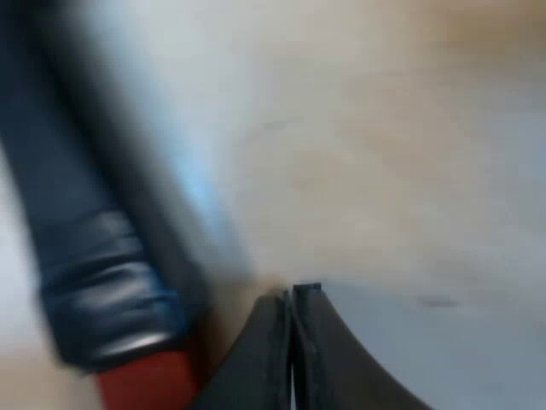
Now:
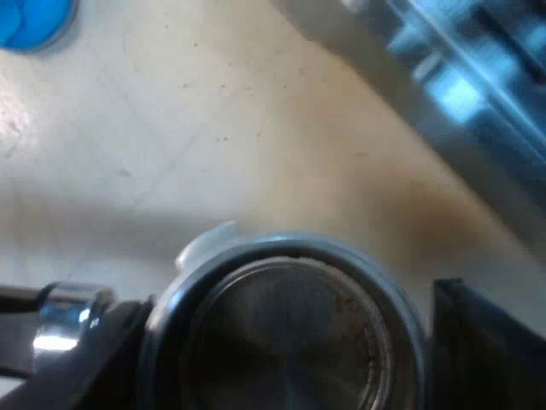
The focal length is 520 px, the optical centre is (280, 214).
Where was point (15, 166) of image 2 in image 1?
out of view
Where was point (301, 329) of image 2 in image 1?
out of view
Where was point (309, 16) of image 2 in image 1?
out of view
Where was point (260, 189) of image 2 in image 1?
out of view
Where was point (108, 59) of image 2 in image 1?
out of view
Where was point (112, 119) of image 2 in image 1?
out of view
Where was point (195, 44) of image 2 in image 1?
out of view
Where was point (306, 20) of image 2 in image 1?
out of view
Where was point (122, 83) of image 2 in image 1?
out of view
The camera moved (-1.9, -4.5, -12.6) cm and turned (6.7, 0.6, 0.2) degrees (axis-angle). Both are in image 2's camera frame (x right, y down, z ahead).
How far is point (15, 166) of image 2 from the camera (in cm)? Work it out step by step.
In image 1: out of view, so can't triangulate
Estimated depth: about 22.9 cm
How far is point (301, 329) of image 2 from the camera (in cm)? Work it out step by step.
In image 1: out of view, so can't triangulate
Estimated depth: about 11.6 cm
